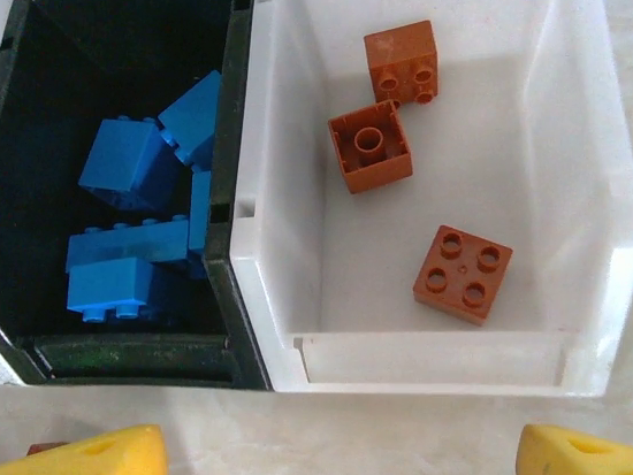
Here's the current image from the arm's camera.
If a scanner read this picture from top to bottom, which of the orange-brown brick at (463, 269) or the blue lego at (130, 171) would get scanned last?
the orange-brown brick

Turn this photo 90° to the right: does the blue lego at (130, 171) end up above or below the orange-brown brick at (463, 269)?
above

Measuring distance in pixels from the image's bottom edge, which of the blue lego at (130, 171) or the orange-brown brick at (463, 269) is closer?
the orange-brown brick

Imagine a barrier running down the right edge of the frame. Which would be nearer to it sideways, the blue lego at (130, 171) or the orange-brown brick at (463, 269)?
the orange-brown brick

